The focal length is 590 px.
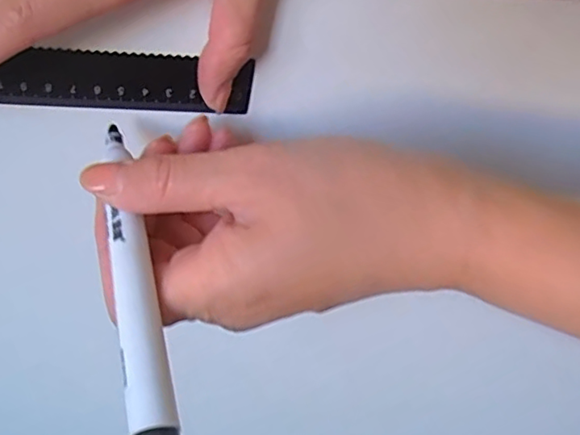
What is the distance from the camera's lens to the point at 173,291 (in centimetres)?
18.4

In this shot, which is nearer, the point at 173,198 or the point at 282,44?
the point at 173,198

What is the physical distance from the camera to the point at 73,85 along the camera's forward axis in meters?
0.225

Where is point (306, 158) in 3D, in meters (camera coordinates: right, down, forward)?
(0.004, -0.018, 0.183)

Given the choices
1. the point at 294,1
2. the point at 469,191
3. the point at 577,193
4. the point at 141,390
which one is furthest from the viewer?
the point at 577,193

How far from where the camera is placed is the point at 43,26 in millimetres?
181

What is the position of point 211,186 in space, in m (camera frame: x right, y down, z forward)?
(-0.024, -0.009, 0.182)

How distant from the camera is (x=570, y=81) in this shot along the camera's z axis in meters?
0.297

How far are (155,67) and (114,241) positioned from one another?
0.267 feet

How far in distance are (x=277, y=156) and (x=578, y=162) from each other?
19.9cm

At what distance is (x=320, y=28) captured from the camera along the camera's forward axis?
0.244 m

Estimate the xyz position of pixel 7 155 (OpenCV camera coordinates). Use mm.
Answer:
(-139, -30, 269)

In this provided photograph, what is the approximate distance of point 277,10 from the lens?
233mm

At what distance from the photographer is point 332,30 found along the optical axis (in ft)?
0.808

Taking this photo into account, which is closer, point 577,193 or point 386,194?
point 386,194

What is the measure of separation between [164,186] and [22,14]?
0.074 metres

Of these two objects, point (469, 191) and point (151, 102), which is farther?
point (151, 102)

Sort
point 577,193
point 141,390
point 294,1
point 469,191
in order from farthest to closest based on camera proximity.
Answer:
point 577,193, point 294,1, point 469,191, point 141,390

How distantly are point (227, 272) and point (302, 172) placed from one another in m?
0.038

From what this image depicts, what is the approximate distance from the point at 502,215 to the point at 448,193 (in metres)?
0.015

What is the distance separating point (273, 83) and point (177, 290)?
10.8 centimetres

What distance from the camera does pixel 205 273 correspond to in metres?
0.179

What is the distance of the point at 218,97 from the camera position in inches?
9.13
